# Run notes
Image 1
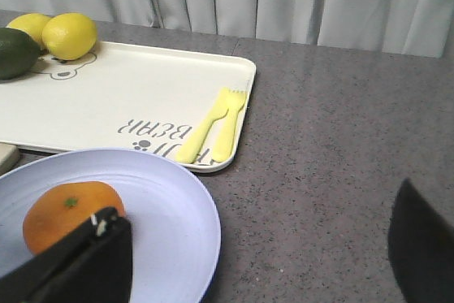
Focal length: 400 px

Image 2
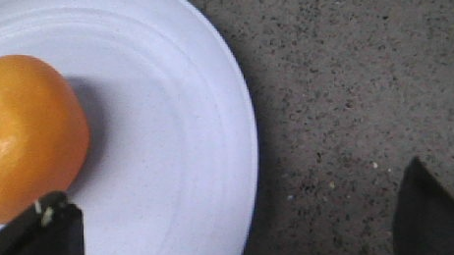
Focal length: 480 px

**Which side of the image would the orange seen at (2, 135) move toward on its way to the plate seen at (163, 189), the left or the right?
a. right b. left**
a.

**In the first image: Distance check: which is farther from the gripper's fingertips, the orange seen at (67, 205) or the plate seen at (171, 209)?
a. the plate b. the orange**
a.

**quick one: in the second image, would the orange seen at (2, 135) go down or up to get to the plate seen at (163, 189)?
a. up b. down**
b.

